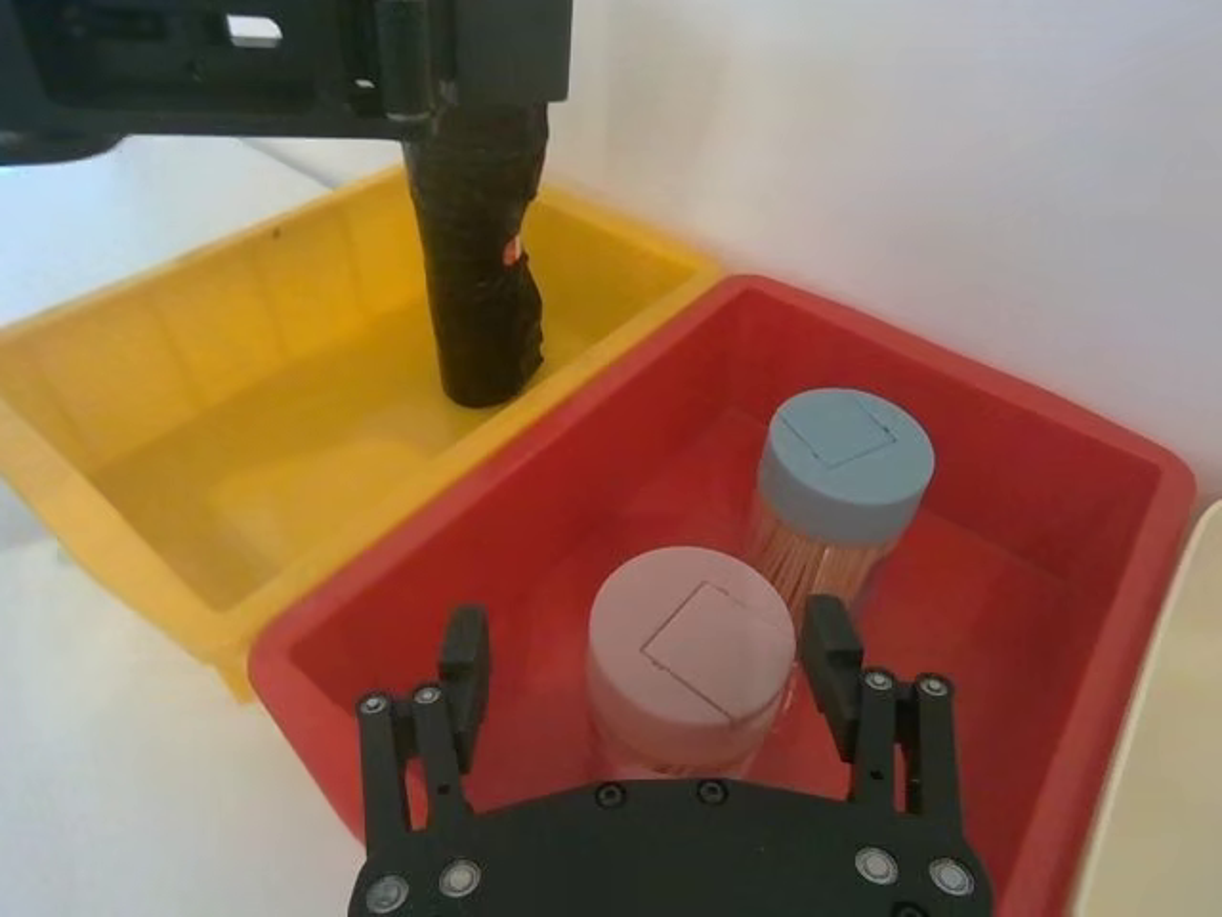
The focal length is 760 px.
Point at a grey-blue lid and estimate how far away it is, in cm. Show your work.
Pixel: (846, 467)
Endpoints: (766, 447), (925, 488)
Size in pixels = sqrt((925 - 766)**2 + (488 - 447)**2) = 164 px
Actual size ~ 4.7 cm
Depth = focal length * actual size / size in pixels = 760 * 4.7 / 164 = 21.8 cm
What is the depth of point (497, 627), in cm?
26.8
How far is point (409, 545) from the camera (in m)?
0.210
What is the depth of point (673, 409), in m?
0.305
